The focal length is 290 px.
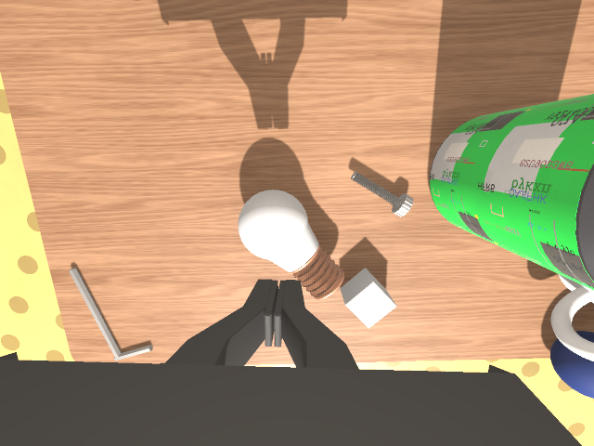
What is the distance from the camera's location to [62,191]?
192 mm

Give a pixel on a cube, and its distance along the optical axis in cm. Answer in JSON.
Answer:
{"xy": [367, 298], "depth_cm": 18.5}

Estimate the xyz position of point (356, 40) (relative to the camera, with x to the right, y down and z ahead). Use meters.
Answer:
(0.035, -0.108, 0.171)

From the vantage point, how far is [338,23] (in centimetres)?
16.9

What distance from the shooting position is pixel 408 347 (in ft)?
0.723

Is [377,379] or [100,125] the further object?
[100,125]

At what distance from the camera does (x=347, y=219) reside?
19.7cm

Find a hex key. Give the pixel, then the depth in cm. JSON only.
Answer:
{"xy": [101, 321], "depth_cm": 21.2}

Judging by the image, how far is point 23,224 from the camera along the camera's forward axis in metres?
0.199

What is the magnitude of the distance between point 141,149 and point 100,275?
96mm

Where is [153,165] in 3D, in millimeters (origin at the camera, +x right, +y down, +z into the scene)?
(-93, -37, 188)

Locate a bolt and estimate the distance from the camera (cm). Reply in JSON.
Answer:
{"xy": [398, 202], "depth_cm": 18.4}

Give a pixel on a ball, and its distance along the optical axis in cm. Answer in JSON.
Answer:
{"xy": [574, 366], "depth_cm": 19.1}

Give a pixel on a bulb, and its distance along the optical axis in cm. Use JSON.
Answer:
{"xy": [288, 241], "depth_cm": 15.9}

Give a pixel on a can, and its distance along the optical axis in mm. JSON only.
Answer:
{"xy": [524, 183], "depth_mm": 108}

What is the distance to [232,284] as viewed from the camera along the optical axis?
208 millimetres

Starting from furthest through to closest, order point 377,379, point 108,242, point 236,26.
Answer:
1. point 108,242
2. point 236,26
3. point 377,379

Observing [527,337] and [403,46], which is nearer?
[403,46]

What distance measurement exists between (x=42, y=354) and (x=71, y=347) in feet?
0.087

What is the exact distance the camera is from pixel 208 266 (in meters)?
0.205

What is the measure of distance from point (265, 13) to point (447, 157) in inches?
5.27

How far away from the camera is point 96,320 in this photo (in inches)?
8.27

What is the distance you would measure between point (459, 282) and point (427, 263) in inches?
1.14
